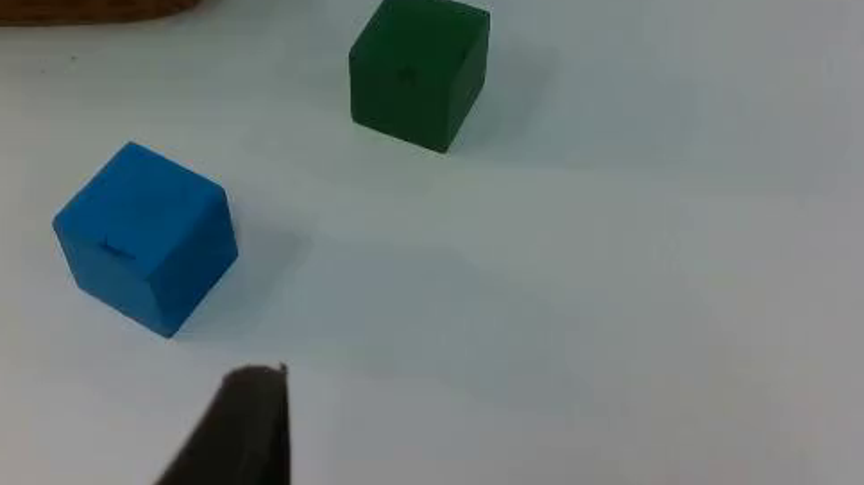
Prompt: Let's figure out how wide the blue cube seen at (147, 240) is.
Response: 0.065 meters

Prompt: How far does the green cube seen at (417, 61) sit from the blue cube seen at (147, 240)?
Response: 0.139 meters

